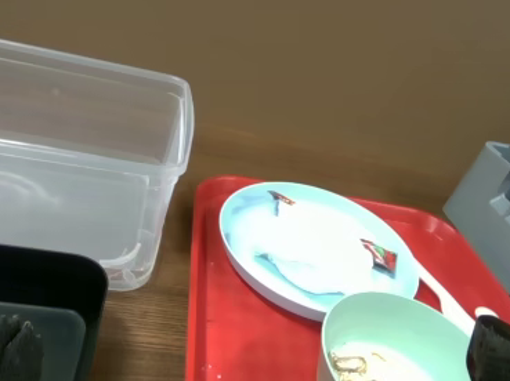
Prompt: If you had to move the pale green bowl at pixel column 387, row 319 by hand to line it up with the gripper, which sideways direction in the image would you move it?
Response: Left

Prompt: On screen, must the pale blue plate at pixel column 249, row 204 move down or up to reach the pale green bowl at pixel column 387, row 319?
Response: Down

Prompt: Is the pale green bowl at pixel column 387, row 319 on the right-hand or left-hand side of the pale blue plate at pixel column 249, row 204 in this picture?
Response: Right

